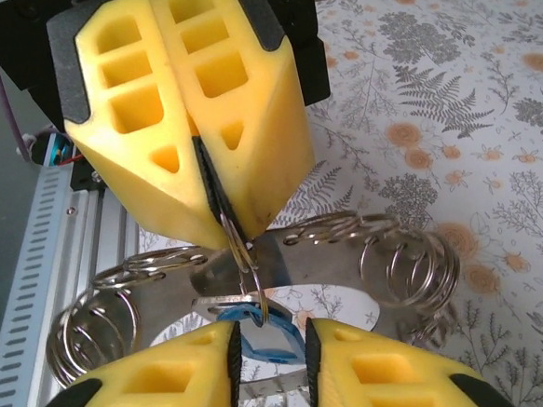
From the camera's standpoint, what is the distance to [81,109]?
0.251ft

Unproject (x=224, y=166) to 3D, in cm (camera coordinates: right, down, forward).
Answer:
(-0.9, -0.7, 6.7)

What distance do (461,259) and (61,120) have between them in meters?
0.34

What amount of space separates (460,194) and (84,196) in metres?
0.42

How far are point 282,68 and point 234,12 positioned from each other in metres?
0.02

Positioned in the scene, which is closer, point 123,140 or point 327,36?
point 123,140

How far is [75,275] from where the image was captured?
0.37 meters

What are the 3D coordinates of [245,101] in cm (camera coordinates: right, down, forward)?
(-0.5, -2.0, 7.1)

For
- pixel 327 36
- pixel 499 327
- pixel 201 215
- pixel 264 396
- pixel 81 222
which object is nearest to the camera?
pixel 201 215

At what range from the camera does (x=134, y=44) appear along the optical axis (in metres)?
0.08

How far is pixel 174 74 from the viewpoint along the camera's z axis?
0.248ft

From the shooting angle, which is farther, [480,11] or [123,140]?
[480,11]

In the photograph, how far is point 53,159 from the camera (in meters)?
0.47

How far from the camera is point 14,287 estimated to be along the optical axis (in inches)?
14.40

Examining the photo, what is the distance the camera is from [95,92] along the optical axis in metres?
0.08

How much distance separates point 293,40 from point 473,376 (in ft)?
0.38

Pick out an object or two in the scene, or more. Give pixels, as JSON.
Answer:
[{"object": "thin wire ring", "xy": [246, 264]}, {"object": "small blue tag", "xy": [264, 340]}]

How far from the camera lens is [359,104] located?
473mm
